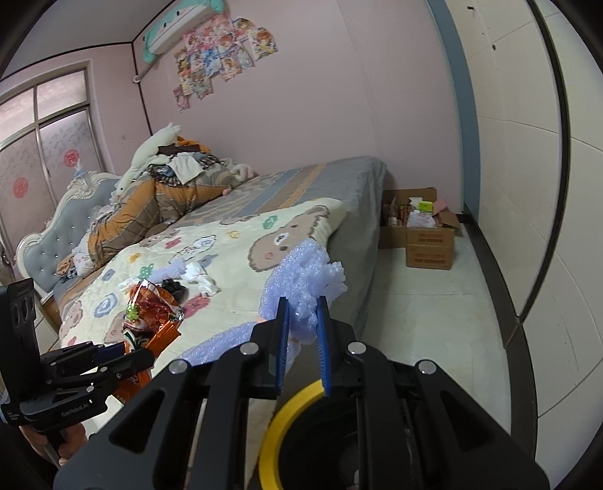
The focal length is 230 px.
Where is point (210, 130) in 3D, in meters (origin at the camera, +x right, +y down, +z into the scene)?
(-0.871, -1.072, 1.865)

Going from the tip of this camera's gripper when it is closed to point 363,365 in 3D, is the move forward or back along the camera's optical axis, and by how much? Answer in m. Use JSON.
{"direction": "back", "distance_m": 0.061}

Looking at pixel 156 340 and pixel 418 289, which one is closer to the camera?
pixel 156 340

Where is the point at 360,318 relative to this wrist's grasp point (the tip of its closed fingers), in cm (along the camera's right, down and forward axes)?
(19.3, 21.0, 60.6)

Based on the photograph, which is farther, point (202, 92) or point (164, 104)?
point (164, 104)

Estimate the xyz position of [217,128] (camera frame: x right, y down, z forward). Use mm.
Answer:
(-788, -1072, 1832)

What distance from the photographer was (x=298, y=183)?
1319 mm

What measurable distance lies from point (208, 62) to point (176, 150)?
0.91 m

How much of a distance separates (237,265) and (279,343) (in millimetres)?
477

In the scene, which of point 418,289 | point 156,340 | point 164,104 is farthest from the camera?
point 164,104

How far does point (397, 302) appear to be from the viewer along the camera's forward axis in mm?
1062

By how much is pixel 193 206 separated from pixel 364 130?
52.16 inches

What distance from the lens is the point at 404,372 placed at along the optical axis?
0.07 metres

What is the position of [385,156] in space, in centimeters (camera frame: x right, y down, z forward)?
(59.2, -63.3, 150.1)

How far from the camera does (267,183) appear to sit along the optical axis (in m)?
1.58

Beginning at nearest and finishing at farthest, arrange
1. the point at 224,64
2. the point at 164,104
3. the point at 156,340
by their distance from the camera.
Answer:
1. the point at 156,340
2. the point at 224,64
3. the point at 164,104

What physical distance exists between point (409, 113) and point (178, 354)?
1707 mm

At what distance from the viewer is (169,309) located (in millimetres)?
179

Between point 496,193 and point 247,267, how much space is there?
1.09 metres

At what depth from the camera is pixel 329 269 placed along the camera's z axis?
0.12 meters

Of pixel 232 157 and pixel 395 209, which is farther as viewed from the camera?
pixel 232 157

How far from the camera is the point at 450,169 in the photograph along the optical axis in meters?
1.35

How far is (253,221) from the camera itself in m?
0.81

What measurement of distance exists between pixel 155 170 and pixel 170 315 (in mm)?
1626

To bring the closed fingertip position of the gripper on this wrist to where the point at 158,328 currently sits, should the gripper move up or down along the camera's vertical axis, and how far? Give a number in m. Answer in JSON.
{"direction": "down", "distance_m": 0.036}

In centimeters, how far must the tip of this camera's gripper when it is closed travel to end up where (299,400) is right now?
23.6

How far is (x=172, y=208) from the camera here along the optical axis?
1383mm
